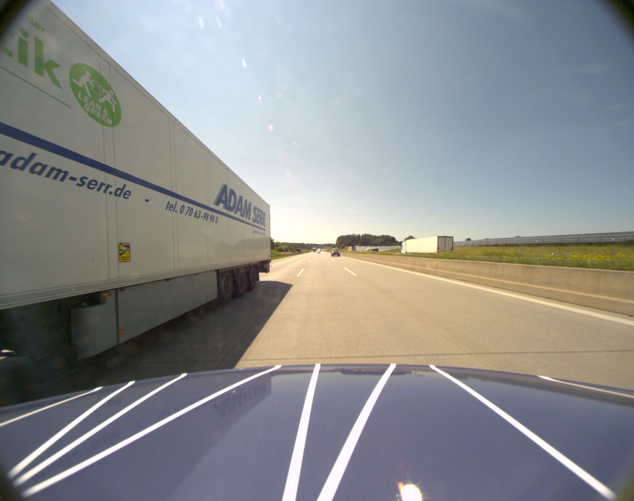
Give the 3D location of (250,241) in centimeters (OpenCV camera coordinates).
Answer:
(-253, -42, 832)

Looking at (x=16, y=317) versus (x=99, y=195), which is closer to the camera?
(x=16, y=317)

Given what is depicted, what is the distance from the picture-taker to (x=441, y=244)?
36.1 m

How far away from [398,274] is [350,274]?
9.85ft

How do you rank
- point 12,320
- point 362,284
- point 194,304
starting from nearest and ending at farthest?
point 12,320
point 194,304
point 362,284

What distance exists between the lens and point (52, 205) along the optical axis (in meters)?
2.15

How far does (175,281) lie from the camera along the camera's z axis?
3940 millimetres

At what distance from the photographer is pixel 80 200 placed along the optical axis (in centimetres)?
240

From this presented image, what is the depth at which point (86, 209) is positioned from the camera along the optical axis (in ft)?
8.10

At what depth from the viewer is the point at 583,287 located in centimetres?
542

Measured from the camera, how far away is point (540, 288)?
21.2 feet

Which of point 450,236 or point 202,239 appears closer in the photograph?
point 202,239

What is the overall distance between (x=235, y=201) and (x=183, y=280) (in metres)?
3.48

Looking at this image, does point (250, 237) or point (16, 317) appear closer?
point (16, 317)

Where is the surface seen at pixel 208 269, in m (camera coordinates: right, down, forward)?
(-2.53, 0.38, 5.11)

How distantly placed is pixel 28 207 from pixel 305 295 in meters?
6.88

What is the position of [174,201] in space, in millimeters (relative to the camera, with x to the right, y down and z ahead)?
(-2567, -925, 3985)

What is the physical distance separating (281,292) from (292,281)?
118 inches

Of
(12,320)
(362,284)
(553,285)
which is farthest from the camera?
(362,284)

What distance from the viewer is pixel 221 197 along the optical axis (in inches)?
236

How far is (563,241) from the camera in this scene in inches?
1803

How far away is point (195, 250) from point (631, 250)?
5060 cm

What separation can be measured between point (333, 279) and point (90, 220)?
34.1 feet
